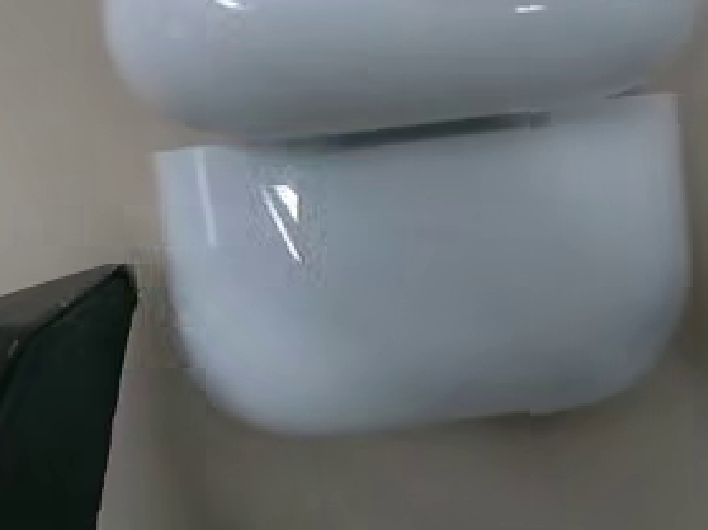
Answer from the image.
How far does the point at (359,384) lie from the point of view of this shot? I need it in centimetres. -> 9.0 cm or so.
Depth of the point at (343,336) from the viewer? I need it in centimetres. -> I'd say 8.9 cm.
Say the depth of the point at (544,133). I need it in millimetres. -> It's roughly 87 mm from the lens.
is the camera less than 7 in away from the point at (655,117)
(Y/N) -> Y
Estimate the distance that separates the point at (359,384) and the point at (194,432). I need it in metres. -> Roughly 0.023 m in a straight line.
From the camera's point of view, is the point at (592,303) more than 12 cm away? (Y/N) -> N
